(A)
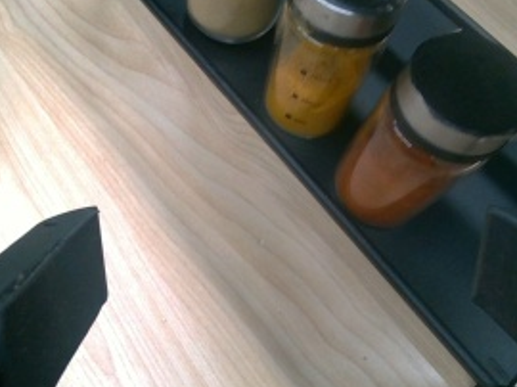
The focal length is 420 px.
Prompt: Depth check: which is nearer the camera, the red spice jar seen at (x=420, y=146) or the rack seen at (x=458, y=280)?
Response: the red spice jar

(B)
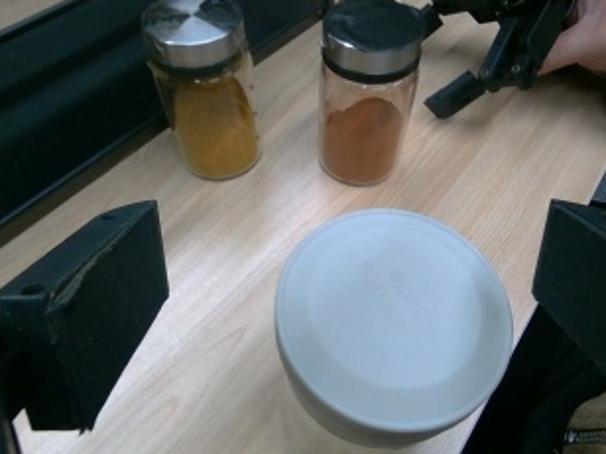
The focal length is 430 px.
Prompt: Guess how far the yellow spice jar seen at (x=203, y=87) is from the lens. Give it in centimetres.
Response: 20.9 centimetres or so.

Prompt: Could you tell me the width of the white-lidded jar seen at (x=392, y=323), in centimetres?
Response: 4.9 centimetres

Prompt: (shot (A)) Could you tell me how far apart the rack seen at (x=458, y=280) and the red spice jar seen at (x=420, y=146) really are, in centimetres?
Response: Best guess: 12.7 centimetres.

